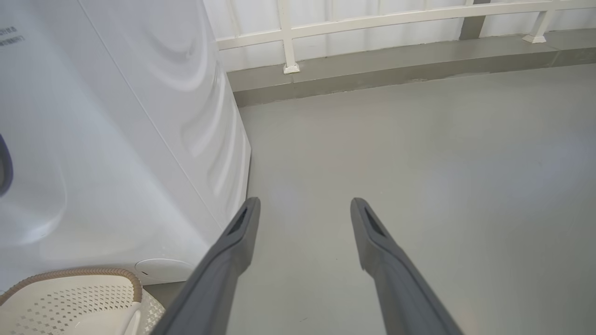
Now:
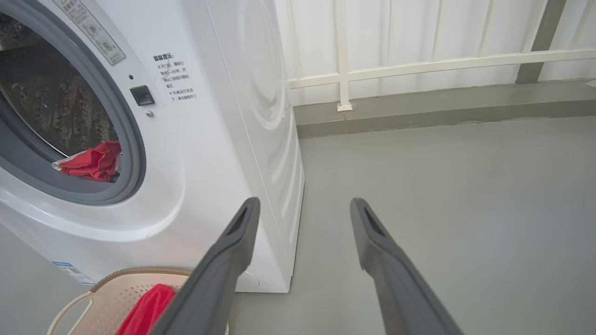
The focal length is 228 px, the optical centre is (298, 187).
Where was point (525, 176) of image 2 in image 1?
[467, 131]
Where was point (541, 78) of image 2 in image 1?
[482, 34]
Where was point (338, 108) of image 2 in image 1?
[284, 70]
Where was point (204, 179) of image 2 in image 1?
[81, 159]
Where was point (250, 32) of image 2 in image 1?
out of view
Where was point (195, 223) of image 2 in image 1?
[94, 214]
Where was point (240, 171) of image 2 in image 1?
[126, 144]
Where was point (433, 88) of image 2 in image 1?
[382, 46]
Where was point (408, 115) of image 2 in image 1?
[357, 75]
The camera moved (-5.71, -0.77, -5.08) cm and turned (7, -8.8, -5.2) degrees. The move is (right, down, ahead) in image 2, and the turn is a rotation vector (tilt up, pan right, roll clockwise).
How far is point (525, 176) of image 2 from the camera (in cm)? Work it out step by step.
Same point in image 1: (467, 131)
Lens distortion: too large to triangulate
Depth ≈ 70.8 cm
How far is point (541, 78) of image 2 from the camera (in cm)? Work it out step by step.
Same point in image 1: (482, 34)
Lens distortion: too large to triangulate
Depth ≈ 109.1 cm
